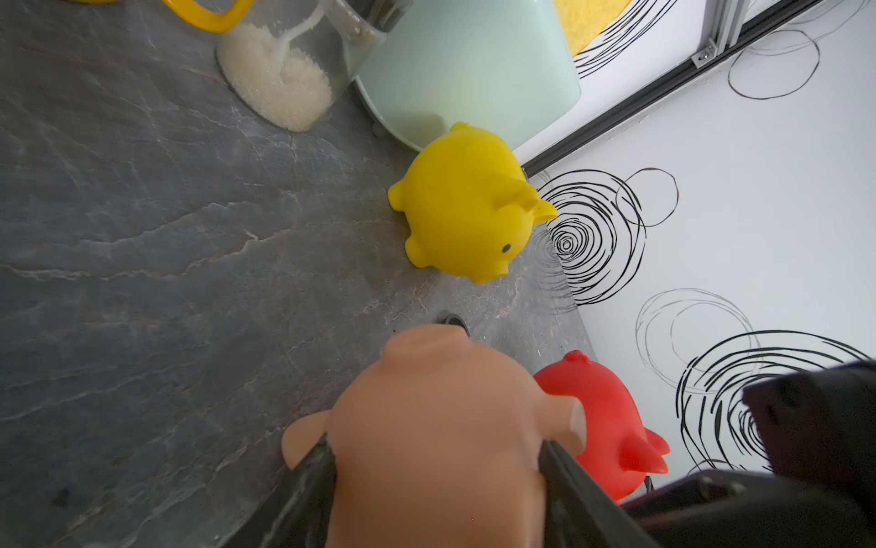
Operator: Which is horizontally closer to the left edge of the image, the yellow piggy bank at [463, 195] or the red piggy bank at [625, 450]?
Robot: the yellow piggy bank
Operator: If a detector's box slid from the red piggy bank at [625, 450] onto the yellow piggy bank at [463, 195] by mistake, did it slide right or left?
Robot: left
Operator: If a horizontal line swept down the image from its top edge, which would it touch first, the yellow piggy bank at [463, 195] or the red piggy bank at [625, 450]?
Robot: the yellow piggy bank
